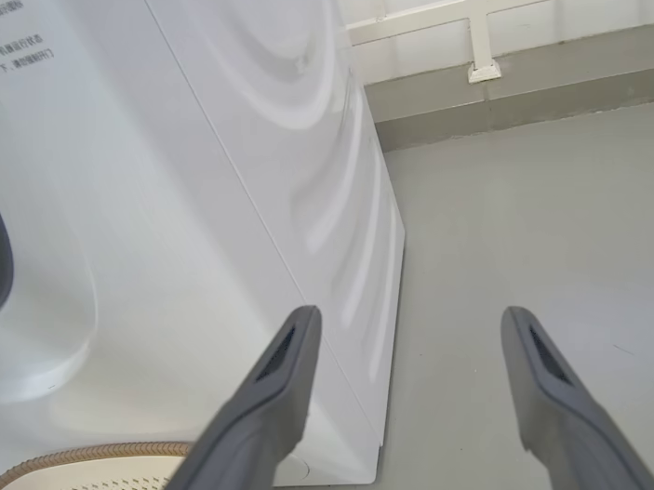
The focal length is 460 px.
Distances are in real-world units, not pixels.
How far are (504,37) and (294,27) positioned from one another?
89.6 cm

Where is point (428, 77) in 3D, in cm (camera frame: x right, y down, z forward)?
(26.3, -43.5, 120.2)

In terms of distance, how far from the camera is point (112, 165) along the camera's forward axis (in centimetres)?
24.8

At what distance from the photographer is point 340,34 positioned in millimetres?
594

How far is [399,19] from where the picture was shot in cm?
107.6

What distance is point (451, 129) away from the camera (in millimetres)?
1040

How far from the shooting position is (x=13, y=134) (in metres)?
0.272

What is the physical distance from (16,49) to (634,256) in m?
0.692

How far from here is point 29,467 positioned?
18.96 inches

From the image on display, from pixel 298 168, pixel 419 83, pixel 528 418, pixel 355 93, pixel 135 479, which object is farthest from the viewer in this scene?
pixel 419 83

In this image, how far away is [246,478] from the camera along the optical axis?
0.217 ft

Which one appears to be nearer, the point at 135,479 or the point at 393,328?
the point at 135,479

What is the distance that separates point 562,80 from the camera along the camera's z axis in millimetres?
943

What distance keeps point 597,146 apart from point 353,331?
0.681 meters

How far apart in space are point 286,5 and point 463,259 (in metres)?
0.451

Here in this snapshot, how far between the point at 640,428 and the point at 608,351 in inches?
4.02

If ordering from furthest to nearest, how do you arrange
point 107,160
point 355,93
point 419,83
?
point 419,83 > point 355,93 > point 107,160

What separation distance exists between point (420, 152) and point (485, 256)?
0.419 metres

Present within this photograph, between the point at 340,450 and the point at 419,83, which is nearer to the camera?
the point at 340,450

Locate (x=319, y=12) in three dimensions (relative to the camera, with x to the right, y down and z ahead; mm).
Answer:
(-7, -250, 519)

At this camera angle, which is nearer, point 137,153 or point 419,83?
point 137,153

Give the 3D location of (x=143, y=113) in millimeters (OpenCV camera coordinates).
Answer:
(-85, -61, 233)

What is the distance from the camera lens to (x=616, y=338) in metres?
0.510
